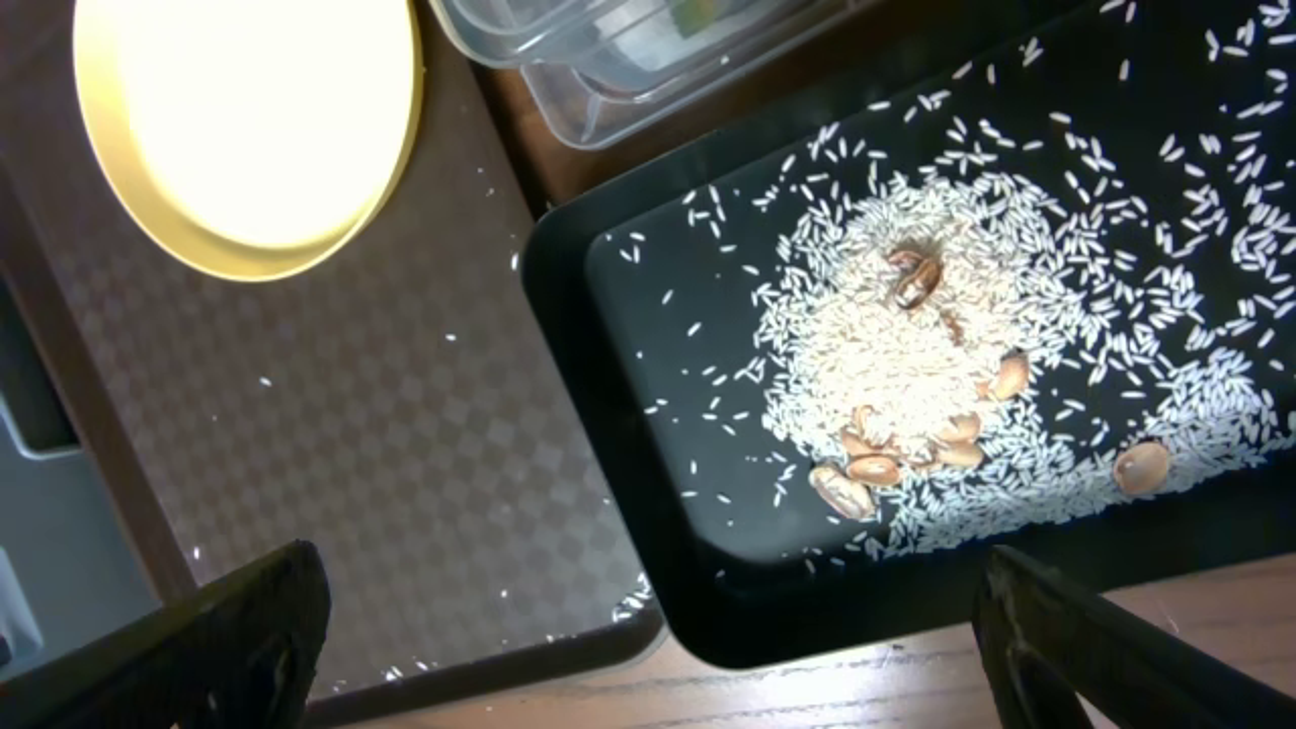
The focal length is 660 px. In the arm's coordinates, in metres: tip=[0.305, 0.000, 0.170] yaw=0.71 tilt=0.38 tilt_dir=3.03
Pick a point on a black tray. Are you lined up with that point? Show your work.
Black tray: at (1207, 527)
Going straight down, the gripper lands at: (762, 384)
Gap right in the image: about 0.151 m
Gap up in the image: about -0.039 m
Image right, in the arm's axes = (cos(yaw), sin(yaw)) = (cos(0.71), sin(0.71)) = (0.758, 0.652)
Image up, in the arm's axes = (-sin(yaw), cos(yaw)) = (-0.652, 0.758)
Move = gap right * image right + gap up * image up = 0.151 * (0.758, 0.652) + (-0.039) * (-0.652, 0.758) = (0.140, 0.069) m
New position = tip + move = (0.305, 0.000) + (0.140, 0.069) = (0.445, 0.069) m
Distance to move = sqrt(0.140^2 + 0.069^2) = 0.156 m
Lined up (within 0.02 m)? 0.156 >= 0.02, so no
